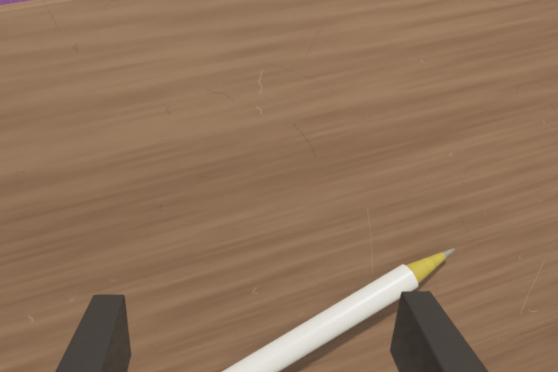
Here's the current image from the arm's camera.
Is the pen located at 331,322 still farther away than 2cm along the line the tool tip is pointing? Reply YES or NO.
YES
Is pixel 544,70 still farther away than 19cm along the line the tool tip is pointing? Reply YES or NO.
NO
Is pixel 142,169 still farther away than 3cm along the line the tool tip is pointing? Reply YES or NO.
YES
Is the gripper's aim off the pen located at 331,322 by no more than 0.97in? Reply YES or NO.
NO
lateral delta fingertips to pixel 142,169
About 4cm to the left, I think.
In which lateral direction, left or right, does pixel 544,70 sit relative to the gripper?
Right, judging by the image.
